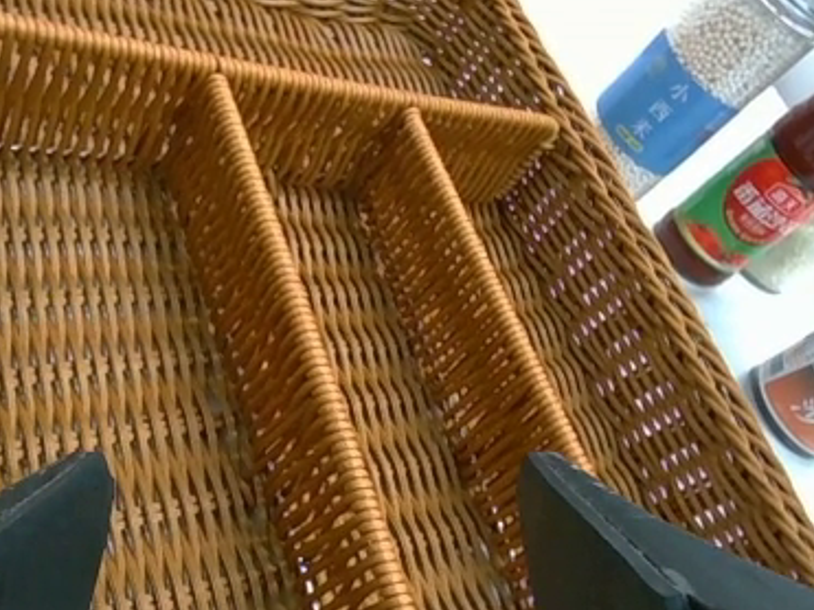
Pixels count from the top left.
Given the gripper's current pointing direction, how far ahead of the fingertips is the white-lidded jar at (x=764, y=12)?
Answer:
286 mm forward.
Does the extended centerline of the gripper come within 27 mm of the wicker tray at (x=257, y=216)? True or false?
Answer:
False
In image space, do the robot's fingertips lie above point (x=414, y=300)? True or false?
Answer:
False.
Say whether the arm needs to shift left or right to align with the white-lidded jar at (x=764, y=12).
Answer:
Hmm, right.
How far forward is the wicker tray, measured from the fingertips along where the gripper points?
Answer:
121 mm.
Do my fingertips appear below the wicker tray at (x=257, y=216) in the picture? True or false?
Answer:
True.
